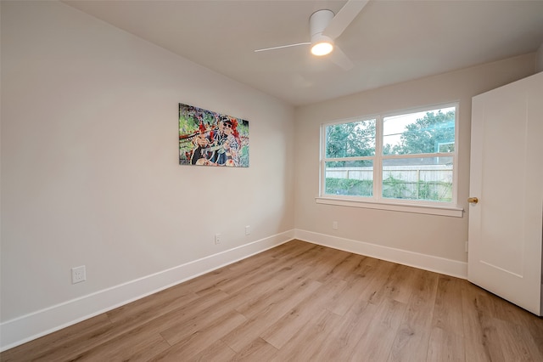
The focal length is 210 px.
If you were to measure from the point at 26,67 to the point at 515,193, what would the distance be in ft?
13.7

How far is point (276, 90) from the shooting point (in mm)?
3275

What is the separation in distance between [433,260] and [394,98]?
2.20m

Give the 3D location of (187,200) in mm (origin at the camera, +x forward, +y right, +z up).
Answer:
(2445, -967, -228)

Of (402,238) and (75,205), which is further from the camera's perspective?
(402,238)

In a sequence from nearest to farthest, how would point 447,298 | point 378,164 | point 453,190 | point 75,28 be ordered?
1. point 75,28
2. point 447,298
3. point 453,190
4. point 378,164

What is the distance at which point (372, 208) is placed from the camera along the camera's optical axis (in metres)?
3.20

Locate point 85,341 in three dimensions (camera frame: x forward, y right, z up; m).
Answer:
(1.53, -1.34, -1.15)

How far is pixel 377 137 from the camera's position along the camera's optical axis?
3.20 m

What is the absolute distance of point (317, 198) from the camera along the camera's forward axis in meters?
3.78

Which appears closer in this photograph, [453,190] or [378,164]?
[453,190]

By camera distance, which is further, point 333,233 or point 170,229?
point 333,233

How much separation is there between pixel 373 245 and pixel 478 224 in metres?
1.21

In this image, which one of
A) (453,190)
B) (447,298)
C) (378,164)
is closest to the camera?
(447,298)

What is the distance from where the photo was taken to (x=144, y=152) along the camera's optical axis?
2.10 meters

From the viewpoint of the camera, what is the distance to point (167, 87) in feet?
7.39

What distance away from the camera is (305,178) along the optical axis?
398 centimetres

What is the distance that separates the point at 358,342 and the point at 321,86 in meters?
2.95

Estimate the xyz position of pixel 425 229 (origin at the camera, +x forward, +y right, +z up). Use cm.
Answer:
(277, 200, -62)

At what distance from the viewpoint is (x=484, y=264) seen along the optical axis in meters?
2.25

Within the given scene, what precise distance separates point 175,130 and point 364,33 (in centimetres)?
207

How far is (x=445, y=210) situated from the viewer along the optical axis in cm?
263

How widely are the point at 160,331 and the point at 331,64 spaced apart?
302 centimetres
